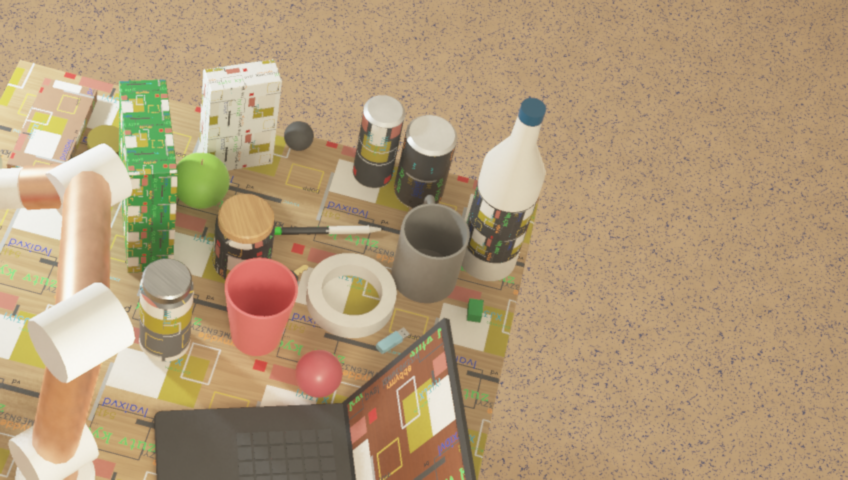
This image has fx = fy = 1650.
### From the camera, how far is the can at (425, 160)?
The range from the camera to the can at (425, 160) is 2.07 m.

### Where along the depth axis is the plug at (392, 340), counting from the camera?
The camera sees the plug at (392, 340) at a depth of 2.02 m.

### Is the gap between the camera and point (444, 215) smaller than 4.7 m?
Yes

### What's the range from the camera to the bottle at (506, 197)?
The distance between the lens and the bottle at (506, 197) is 1.97 m.

### What's the z-distance of the jar at (165, 309) from the camera?
Along the camera's viewing axis, the jar at (165, 309) is 1.87 m out.

### Say the depth of point (242, 130).
The z-distance from the camera to point (242, 130) is 2.09 m.

### What's the distance to point (54, 267) from the camera position?
In this image, the depth of point (54, 267) is roughly 2.02 m.

### Depth reading at point (121, 158)?
In camera coordinates, point (121, 158) has a depth of 2.01 m.

